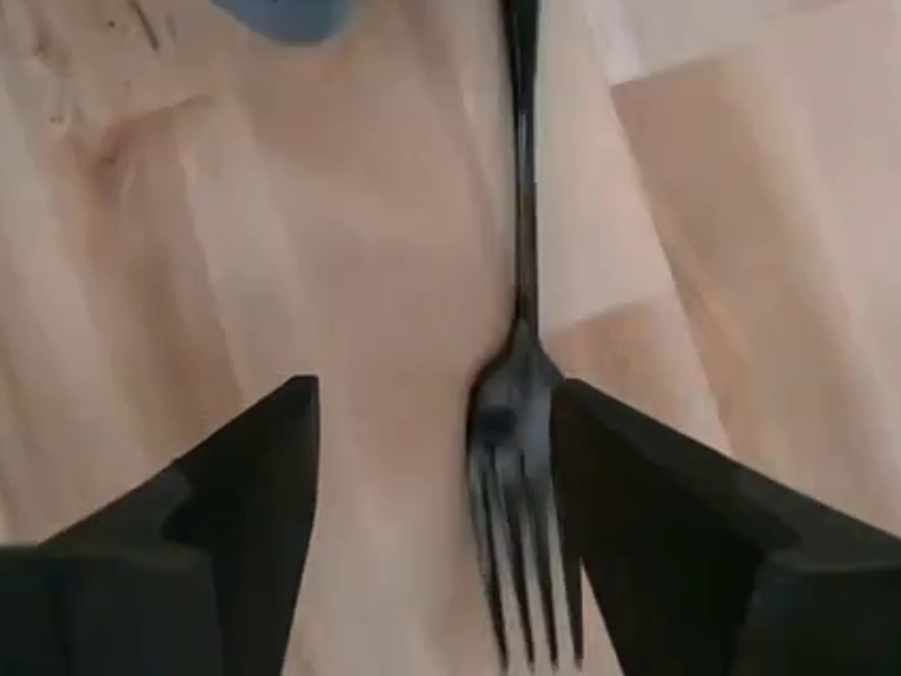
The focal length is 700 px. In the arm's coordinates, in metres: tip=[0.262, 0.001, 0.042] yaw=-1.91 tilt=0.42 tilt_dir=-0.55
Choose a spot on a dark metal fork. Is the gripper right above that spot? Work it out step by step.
Dark metal fork: at (517, 379)
Spot straight below the gripper: (397, 379)
Error right in the image ≈ 0.030 m
Error up in the image ≈ 0.000 m
Image right, in the arm's axes = (cos(yaw), sin(yaw)) = (cos(-1.91), sin(-1.91)) = (-0.333, -0.943)
Image up, in the arm's axes = (-sin(yaw), cos(yaw)) = (0.943, -0.333)
Move = error right * image right + error up * image up = 0.030 * (-0.333, -0.943) + 0.000 * (0.943, -0.333) = (-0.010, -0.028) m
Target = tip + move = (0.262, 0.001) + (-0.010, -0.028) = (0.252, -0.027) m
Distance to move = sqrt((-0.010)^2 + (-0.028)^2) = 0.030 m
Lined up (within 0.02 m)? 0.030 >= 0.02, so no
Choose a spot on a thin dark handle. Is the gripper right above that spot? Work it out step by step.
Thin dark handle: at (521, 56)
Spot straight below the gripper: (397, 379)
Error right in the image ≈ 0.030 m
Error up in the image ≈ 0.080 m
Image right, in the arm's axes = (cos(yaw), sin(yaw)) = (cos(-1.91), sin(-1.91)) = (-0.333, -0.943)
Image up, in the arm's axes = (-sin(yaw), cos(yaw)) = (0.943, -0.333)
Move = error right * image right + error up * image up = 0.030 * (-0.333, -0.943) + 0.080 * (0.943, -0.333) = (0.065, -0.055) m
Target = tip + move = (0.262, 0.001) + (0.065, -0.055) = (0.327, -0.054) m
Distance to move = sqrt(0.065^2 + (-0.055)^2) = 0.085 m
Lined up (within 0.02 m)? 0.085 >= 0.02, so no
